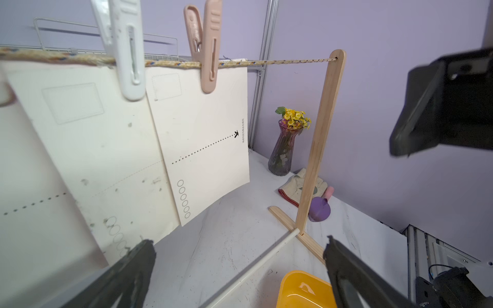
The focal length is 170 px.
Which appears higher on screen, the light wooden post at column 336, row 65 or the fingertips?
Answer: In the shot, the light wooden post at column 336, row 65 appears higher than the fingertips.
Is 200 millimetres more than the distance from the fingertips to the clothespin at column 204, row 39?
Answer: yes
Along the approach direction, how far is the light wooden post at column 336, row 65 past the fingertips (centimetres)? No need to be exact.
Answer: It's 29 centimetres.
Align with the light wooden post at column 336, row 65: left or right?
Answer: Confirmed: right.
